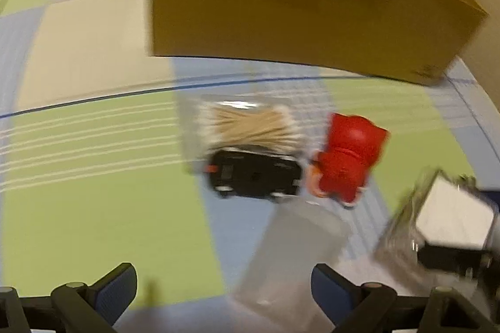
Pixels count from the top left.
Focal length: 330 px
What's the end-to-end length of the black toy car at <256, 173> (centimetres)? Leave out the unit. 6.5
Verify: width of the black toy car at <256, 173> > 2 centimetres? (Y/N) Y
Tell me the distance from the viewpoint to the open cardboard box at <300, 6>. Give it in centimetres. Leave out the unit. 23.6
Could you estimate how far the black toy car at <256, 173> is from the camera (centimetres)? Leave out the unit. 21.8
